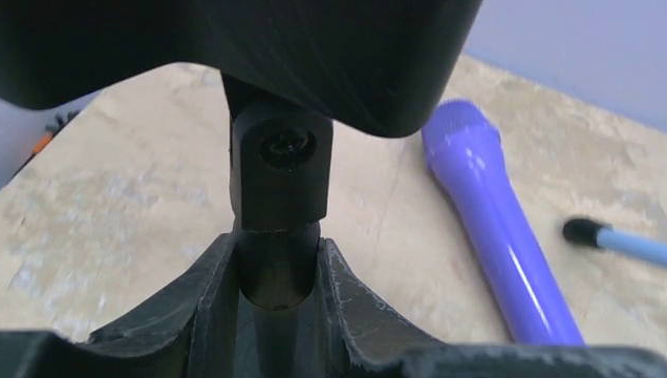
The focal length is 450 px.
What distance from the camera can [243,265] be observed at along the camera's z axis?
0.406ft

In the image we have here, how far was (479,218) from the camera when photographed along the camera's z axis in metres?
0.277

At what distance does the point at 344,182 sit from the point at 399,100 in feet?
0.792

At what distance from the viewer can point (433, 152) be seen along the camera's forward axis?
29.8 centimetres

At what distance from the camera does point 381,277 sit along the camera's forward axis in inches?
11.06

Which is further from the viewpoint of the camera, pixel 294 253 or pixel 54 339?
pixel 294 253

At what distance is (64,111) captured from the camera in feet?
1.048

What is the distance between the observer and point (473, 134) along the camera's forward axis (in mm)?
290

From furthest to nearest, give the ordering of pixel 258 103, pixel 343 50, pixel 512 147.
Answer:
pixel 512 147
pixel 258 103
pixel 343 50

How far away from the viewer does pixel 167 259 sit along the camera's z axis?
0.270m

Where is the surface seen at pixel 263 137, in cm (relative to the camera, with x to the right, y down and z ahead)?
(-1.4, -1.1, 9.1)

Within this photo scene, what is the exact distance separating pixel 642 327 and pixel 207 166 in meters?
0.290

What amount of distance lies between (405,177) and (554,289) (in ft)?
0.371

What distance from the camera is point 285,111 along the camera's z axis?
0.089m

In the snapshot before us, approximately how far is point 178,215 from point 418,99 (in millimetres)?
243

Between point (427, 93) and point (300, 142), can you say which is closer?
point (427, 93)

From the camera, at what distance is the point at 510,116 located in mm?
360

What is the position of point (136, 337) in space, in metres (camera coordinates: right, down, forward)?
(-0.030, 0.023, 0.068)

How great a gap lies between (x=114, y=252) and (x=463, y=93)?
281mm

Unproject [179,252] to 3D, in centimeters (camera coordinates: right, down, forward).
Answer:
(-9.4, 3.9, 27.3)

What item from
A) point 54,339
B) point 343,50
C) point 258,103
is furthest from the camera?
point 258,103

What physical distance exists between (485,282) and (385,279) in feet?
0.203

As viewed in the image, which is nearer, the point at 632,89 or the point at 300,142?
the point at 300,142
